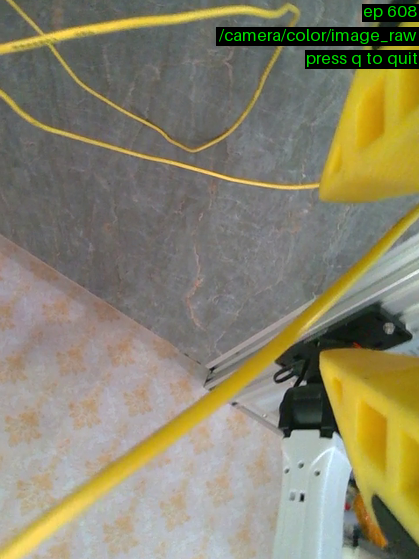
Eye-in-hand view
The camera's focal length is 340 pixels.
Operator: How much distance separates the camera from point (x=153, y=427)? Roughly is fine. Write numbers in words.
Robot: Twenty-five inches.
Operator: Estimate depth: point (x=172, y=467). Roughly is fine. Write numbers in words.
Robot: Twenty-four inches.
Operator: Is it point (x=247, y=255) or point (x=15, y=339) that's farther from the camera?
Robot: Point (x=15, y=339).
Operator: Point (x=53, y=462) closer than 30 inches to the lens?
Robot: Yep.
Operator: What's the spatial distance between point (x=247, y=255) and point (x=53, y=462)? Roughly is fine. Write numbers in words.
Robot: Seventeen inches.
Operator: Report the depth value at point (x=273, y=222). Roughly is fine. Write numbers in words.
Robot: Fifteen inches.
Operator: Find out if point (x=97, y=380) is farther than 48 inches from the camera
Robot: Nope.
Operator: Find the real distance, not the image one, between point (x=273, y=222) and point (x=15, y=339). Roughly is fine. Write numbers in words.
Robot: Nineteen inches.
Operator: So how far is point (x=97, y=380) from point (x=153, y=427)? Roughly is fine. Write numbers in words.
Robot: Five inches.
